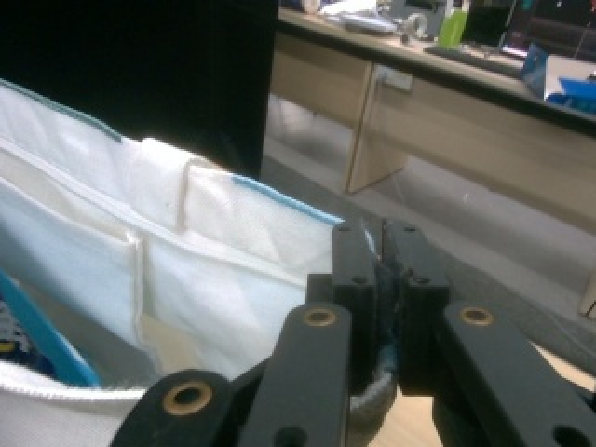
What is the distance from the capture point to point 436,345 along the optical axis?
0.07 meters

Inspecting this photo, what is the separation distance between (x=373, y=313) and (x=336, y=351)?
0.02 meters

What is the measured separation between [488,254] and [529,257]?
198 millimetres

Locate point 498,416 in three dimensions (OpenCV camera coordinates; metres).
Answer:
(0.026, 0.025, 0.049)

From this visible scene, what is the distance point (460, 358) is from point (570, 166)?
5.330ft

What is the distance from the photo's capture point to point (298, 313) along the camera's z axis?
0.07 metres

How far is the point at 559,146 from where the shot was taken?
1.36m

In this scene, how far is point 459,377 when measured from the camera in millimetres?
61

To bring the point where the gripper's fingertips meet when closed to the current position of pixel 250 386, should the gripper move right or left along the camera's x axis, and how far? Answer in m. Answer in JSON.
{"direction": "left", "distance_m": 0.026}

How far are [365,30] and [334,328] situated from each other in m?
1.77

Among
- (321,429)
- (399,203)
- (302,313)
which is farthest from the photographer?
(399,203)

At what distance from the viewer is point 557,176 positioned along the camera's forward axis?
139.8 cm

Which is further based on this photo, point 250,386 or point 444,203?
point 444,203

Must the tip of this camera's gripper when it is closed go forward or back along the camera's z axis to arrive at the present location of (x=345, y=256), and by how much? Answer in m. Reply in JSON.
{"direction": "back", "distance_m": 0.023}

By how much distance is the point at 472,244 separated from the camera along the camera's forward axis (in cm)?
179.6

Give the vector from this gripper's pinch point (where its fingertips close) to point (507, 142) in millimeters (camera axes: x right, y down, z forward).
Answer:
(778, -314, 1356)

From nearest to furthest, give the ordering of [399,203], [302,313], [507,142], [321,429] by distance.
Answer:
[321,429]
[302,313]
[507,142]
[399,203]

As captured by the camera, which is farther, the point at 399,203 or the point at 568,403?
the point at 399,203

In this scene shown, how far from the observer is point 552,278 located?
1642 millimetres

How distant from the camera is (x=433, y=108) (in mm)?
1608

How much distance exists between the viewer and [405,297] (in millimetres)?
76

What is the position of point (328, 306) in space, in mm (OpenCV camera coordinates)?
(6, 15, 74)

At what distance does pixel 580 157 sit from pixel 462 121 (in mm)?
437

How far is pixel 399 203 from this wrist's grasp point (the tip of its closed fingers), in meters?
1.98

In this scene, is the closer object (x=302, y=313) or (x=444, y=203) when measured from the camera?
(x=302, y=313)

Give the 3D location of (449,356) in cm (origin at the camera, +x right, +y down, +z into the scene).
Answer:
(2.5, 2.2, 6.5)

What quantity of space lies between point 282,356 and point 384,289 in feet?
0.11
